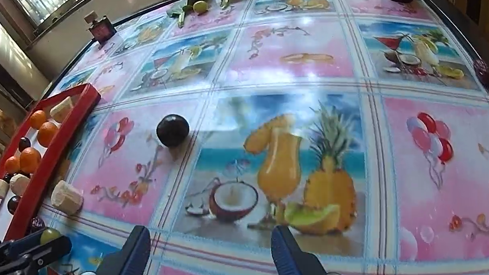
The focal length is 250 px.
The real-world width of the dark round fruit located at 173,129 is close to 27 mm.
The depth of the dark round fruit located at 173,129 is 195 mm.
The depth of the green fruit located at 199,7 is 364 mm.
